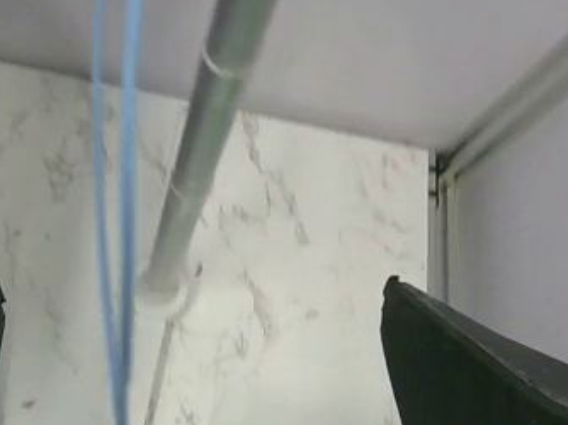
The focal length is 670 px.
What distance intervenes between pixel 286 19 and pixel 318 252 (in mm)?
223

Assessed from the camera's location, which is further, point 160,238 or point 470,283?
point 470,283

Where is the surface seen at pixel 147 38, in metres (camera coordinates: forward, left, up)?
(0.600, 0.126, 0.161)

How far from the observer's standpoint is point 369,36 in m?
0.59

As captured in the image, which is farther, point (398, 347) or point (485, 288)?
point (485, 288)

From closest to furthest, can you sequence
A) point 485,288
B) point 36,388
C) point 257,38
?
1. point 257,38
2. point 36,388
3. point 485,288

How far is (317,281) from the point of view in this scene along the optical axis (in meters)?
0.65

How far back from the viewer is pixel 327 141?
2.319ft

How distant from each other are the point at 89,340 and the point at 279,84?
304 millimetres

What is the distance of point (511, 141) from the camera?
67.2 cm

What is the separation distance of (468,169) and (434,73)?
0.15m

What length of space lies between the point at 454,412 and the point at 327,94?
578 mm

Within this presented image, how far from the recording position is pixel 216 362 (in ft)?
1.93

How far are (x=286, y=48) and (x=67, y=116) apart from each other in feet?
0.74

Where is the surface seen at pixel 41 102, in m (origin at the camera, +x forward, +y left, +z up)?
(0.635, 0.240, 0.109)

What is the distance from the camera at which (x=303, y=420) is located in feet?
1.94

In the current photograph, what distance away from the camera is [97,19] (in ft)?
1.90

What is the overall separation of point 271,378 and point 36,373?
0.20 metres

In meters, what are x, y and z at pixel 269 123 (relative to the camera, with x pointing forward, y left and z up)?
(0.697, 0.016, 0.093)

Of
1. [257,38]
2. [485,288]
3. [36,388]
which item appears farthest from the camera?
[485,288]

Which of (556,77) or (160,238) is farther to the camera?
(556,77)

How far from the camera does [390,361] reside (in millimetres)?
148

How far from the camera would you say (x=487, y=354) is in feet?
0.34
